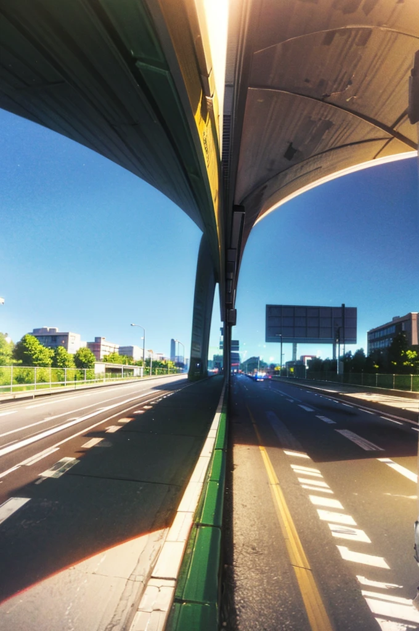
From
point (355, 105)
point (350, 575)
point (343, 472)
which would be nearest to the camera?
point (350, 575)

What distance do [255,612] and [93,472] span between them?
15.5 feet

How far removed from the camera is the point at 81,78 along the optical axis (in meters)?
8.55

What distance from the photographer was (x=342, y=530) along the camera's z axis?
4.56 meters

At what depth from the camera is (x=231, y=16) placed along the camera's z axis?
23.6 feet

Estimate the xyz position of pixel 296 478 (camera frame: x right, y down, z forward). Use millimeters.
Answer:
(1506, 2815, 6844)

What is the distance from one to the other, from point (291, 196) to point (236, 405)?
12534 mm

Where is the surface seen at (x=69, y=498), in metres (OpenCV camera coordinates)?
(-1.95, 2.54, 5.52)

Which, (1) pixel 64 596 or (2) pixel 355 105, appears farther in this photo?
(2) pixel 355 105

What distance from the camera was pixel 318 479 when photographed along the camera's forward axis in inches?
267

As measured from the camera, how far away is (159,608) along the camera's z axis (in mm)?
2635

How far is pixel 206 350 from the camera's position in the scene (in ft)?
228

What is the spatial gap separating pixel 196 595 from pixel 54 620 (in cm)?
103

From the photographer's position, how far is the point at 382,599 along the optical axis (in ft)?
10.2

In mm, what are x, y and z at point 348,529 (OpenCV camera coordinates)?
(1622, 2492, 4625)

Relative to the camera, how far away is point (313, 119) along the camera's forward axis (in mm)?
13148

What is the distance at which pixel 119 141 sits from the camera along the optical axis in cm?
1261

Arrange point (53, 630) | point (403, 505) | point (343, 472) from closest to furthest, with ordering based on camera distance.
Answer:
point (53, 630) → point (403, 505) → point (343, 472)

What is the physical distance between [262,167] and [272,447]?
35.8 feet

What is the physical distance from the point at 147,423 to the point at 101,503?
8.52 meters

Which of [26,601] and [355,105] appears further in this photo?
[355,105]

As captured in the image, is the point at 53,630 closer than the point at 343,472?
Yes

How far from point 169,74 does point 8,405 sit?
18.8 m
